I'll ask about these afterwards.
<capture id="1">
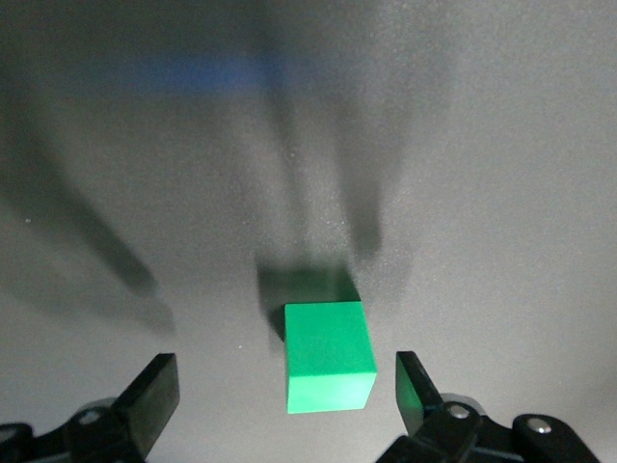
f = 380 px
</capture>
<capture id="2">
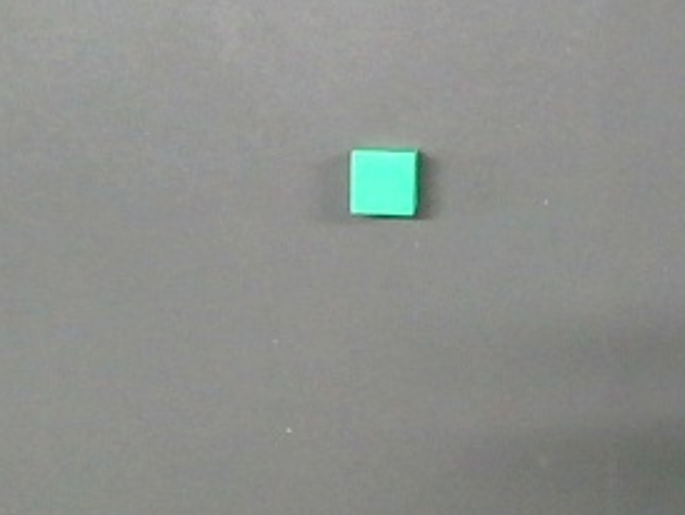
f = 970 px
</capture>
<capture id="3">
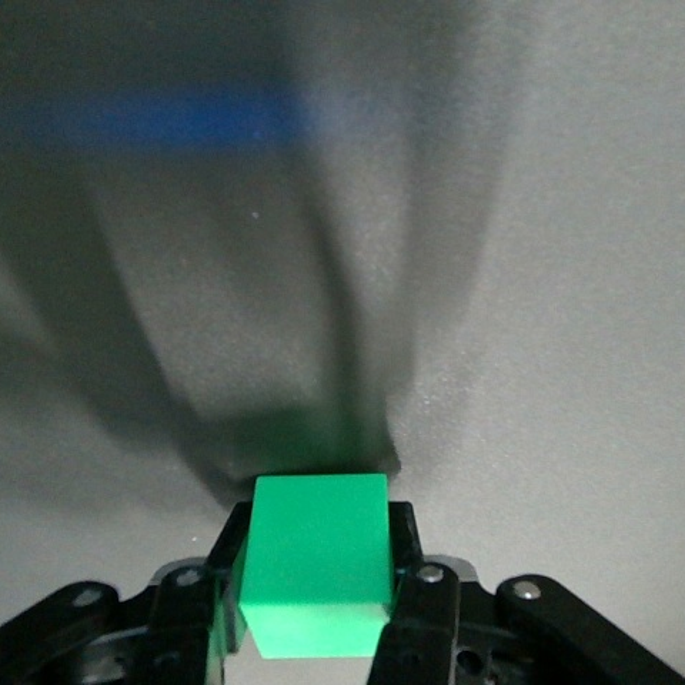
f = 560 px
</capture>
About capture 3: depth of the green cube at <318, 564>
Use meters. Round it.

0.13

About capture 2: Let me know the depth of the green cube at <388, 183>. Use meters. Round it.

0.54

